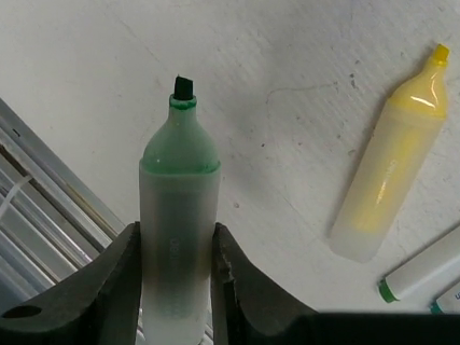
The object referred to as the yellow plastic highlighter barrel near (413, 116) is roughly 10.6 cm long.
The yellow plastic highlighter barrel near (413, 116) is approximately 2.3 cm in width.
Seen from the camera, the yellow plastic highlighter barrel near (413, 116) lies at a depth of 17.0 cm.
